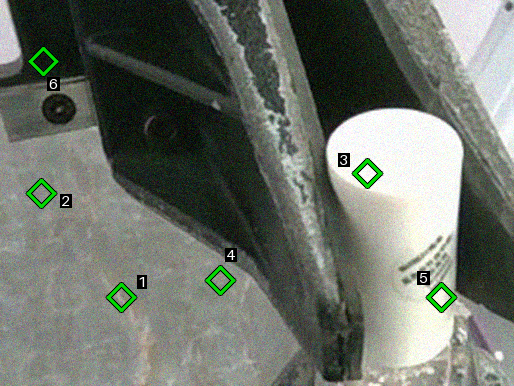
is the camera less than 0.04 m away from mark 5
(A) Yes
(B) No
(B) No

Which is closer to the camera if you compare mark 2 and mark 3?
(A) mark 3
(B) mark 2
(A) mark 3

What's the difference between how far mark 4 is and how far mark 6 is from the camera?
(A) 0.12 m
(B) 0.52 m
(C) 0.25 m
(B) 0.52 m

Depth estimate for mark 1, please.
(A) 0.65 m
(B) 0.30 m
(A) 0.65 m

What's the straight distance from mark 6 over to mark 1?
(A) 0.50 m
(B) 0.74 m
(A) 0.50 m

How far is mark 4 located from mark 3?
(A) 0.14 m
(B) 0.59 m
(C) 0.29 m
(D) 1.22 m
(B) 0.59 m

